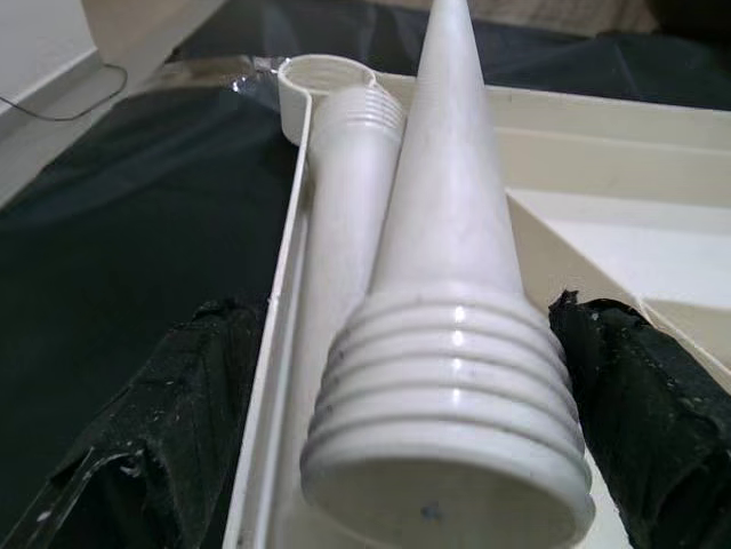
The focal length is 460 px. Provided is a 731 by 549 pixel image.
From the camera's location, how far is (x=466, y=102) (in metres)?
0.138

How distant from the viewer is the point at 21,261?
18.0cm

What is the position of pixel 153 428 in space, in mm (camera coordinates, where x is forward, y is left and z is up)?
(62, 28, -21)

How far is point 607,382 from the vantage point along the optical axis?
0.260ft

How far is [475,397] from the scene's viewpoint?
64 millimetres

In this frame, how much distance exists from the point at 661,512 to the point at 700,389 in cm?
1.8

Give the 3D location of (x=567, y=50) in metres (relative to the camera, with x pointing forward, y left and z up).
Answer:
(0.418, -0.179, 0.198)

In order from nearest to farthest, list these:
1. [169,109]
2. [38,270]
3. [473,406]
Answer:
1. [473,406]
2. [38,270]
3. [169,109]

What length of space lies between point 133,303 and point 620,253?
0.209m

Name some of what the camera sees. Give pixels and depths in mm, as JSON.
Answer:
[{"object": "loose leg", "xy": [446, 332], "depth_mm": 69}]

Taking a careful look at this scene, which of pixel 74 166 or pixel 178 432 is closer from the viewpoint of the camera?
pixel 178 432

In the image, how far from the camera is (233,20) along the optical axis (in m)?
0.384

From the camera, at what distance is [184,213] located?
20.8cm

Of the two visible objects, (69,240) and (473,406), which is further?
(69,240)

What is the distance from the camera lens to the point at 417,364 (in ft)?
0.218

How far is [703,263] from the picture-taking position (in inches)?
8.48

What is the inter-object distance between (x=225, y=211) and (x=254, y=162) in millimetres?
41
